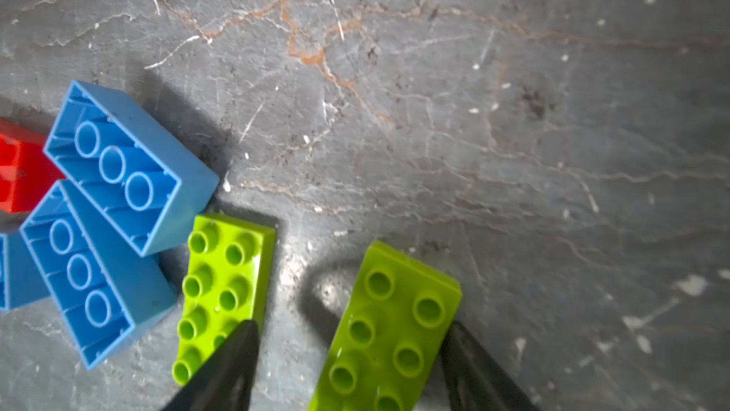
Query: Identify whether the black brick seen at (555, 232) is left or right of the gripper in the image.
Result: not in view
Query: Give the pixel coordinates of a lime green brick.
Result: (384, 340)
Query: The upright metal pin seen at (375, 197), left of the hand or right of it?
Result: upright metal pin not visible
